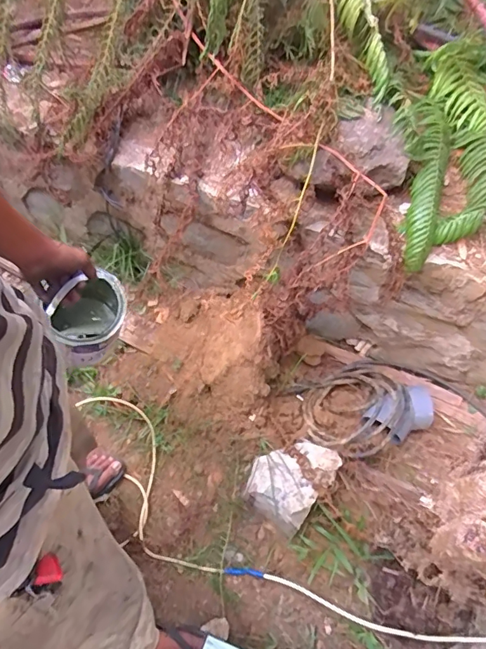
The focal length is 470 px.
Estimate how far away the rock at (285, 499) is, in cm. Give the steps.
Edges: (253, 463), (309, 513)
Physical span ≈ 18.8 cm
Span in pixels = √((309 − 253)² + (513 − 463)²) = 75 px
Distance = focal length × physical span / span in pixels = 470 × 18.8 / 75 = 117.8 cm
